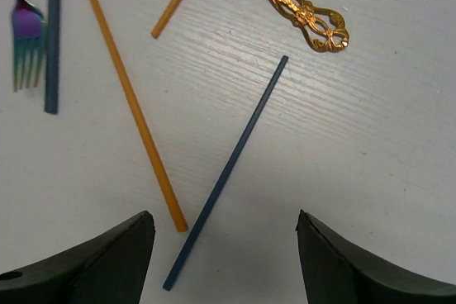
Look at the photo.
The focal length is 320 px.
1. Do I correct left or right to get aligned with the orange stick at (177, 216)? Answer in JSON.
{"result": "left"}
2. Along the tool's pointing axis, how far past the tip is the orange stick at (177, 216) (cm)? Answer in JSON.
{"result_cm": 4.8}
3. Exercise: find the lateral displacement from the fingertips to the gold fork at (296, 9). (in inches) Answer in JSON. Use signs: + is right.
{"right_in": 1.7}
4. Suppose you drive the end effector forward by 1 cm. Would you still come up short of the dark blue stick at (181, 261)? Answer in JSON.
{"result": true}
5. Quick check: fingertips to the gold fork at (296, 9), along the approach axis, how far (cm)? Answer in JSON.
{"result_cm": 13.7}
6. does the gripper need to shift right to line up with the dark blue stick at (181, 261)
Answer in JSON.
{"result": false}
